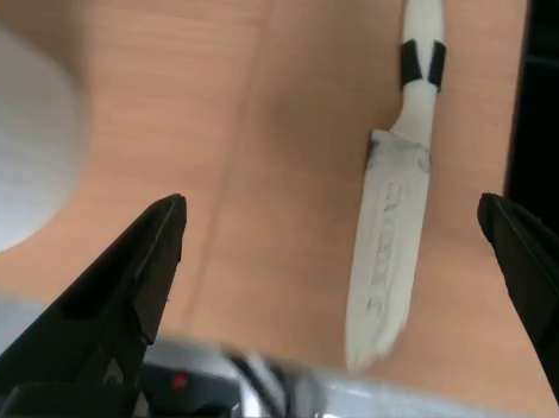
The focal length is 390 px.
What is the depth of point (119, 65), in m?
0.318
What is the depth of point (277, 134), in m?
0.298
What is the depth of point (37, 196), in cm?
27.1
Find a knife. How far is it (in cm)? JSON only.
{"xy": [396, 179], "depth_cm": 27.2}
